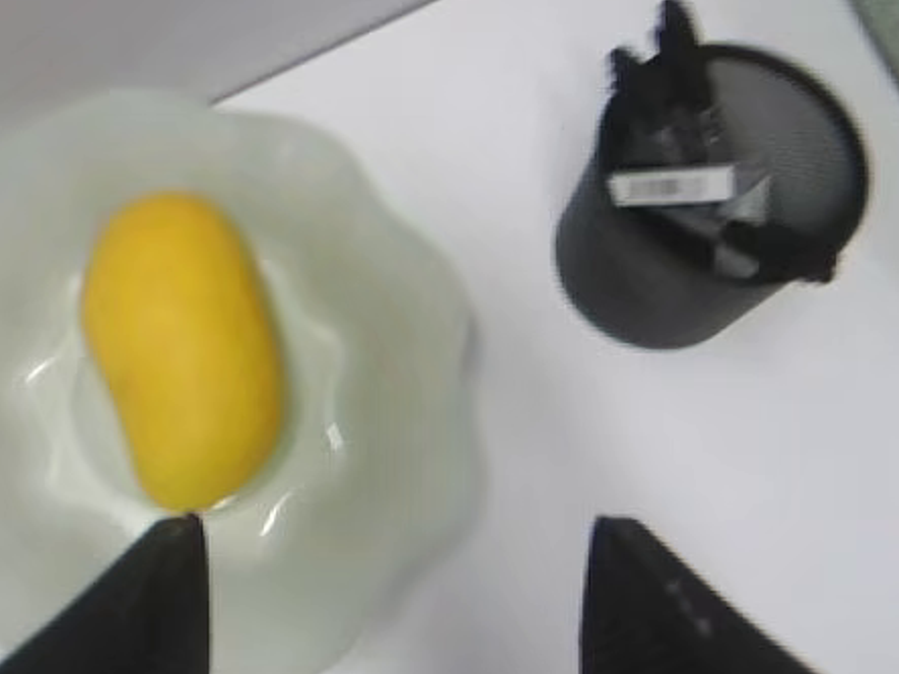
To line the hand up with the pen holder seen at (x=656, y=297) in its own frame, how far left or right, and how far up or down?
Right: 9.2 cm, down: 3.6 cm.
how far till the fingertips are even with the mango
21.5 cm.
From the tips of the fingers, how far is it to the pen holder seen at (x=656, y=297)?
23.6 cm.
